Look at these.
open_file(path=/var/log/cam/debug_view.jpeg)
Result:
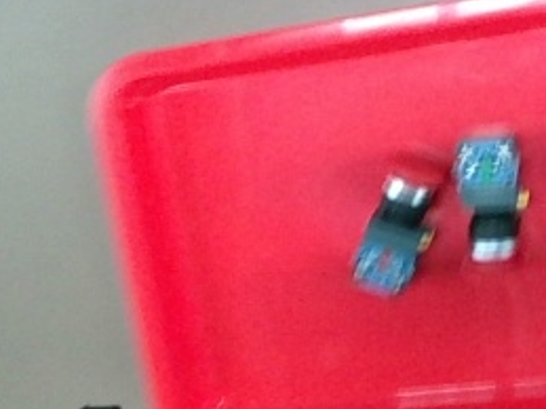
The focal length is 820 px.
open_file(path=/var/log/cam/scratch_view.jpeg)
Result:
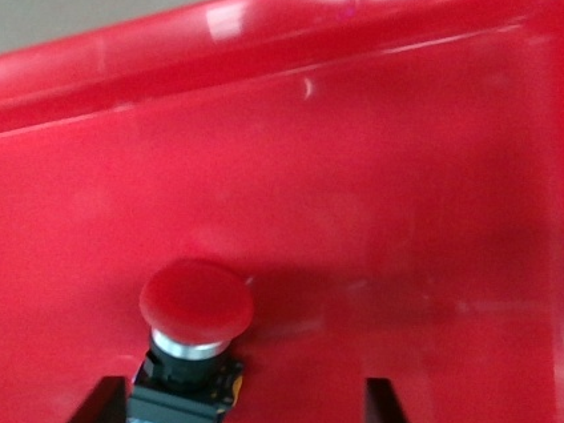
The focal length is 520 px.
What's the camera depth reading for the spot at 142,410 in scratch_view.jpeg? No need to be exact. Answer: 18 centimeters
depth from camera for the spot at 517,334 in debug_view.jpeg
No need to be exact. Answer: 49 centimeters
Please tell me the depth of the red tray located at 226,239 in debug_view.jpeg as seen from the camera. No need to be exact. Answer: 53 centimeters
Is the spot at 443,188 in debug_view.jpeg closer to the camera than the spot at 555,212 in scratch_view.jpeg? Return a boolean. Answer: False
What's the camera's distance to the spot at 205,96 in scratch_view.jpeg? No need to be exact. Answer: 17 centimeters
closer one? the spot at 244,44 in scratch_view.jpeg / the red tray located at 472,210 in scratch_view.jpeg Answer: The spot at 244,44 in scratch_view.jpeg
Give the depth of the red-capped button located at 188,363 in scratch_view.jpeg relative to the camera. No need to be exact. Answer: 17 centimeters
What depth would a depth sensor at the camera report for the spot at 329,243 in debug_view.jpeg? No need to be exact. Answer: 51 centimeters
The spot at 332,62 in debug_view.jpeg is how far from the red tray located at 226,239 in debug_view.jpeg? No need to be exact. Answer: 13 centimeters
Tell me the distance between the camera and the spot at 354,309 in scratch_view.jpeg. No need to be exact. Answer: 19 centimeters
